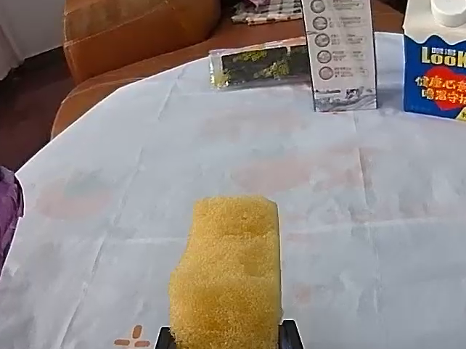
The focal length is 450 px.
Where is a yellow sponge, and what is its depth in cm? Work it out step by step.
Location: (229, 300)
Opposite edges: (170, 329), (278, 327)
Size in the image = sqrt((278 - 170)^2 + (329 - 327)^2) = 108 px
Physical size ≈ 2.8 cm
Distance = focal length * physical size / size in the image = 450 * 2.8 / 108 = 11.7 cm
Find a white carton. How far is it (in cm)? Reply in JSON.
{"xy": [337, 31], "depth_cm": 31.1}
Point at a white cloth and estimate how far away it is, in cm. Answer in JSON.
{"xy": [444, 257], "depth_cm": 22.3}
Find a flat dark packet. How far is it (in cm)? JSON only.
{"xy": [261, 64], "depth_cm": 40.1}
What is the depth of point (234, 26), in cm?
123.8
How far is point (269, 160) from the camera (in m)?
0.32
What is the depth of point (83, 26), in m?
1.12
